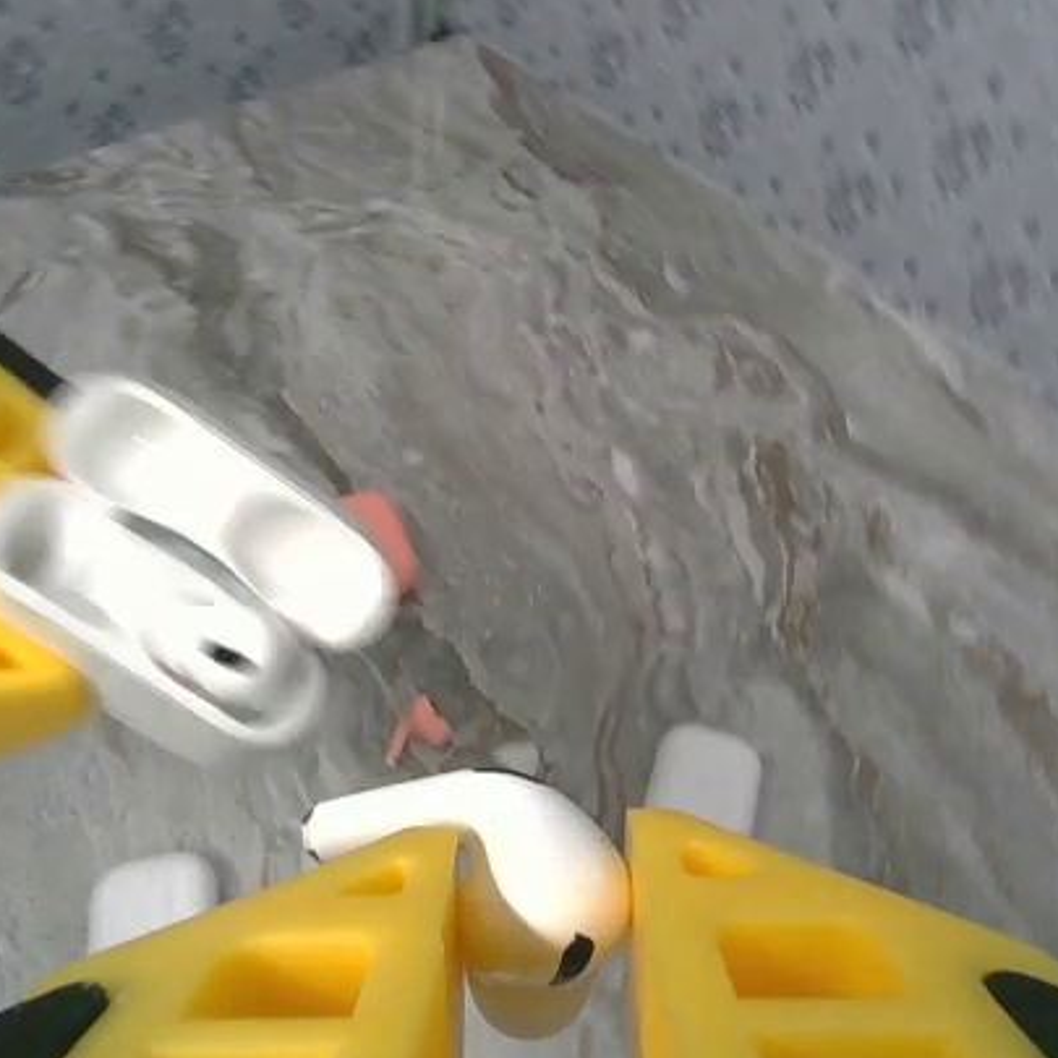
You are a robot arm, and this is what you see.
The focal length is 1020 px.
[request] What width must the gripper clear to close on the white charging case at (x=165, y=544) (centimeters)?
[reply] about 5.7 cm
